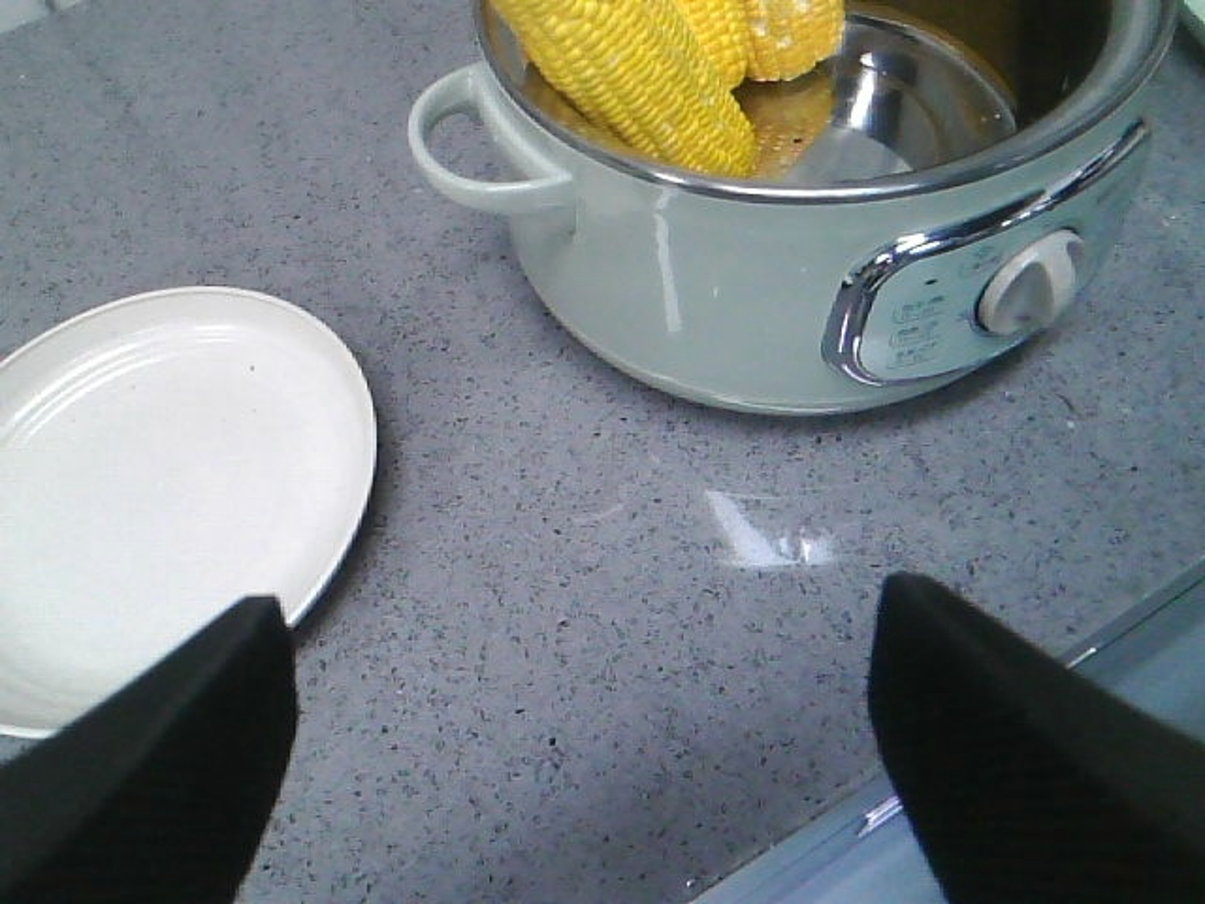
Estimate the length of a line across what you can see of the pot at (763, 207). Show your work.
True size ≈ 21.4 cm
Edge pixels: (475, 207), (1124, 207)
Size in pixels = 1124 - 475 = 649 px
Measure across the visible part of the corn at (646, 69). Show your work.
True size ≈ 4.6 cm
Edge pixels: (583, 113), (693, 37)
Size in pixels = √((693 - 583)² + (113 - 37)²) = 134 px
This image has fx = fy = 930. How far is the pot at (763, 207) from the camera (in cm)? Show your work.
Distance from the camera = focal length × true size / size in pixels = 930 × 21.4 / 649 = 30.7 cm
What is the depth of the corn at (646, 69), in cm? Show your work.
Distance from the camera = focal length × true size / size in pixels = 930 × 4.6 / 134 = 31.9 cm
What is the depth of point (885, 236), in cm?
27.6
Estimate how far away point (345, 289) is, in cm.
45.2
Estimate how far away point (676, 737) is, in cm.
32.3
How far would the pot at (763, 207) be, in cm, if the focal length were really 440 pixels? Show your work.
Distance from the camera = focal length × true size / size in pixels = 440 × 21.4 / 649 = 14.5 cm
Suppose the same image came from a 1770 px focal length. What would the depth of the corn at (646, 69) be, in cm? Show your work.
Distance from the camera = focal length × true size / size in pixels = 1770 × 4.6 / 134 = 60.8 cm
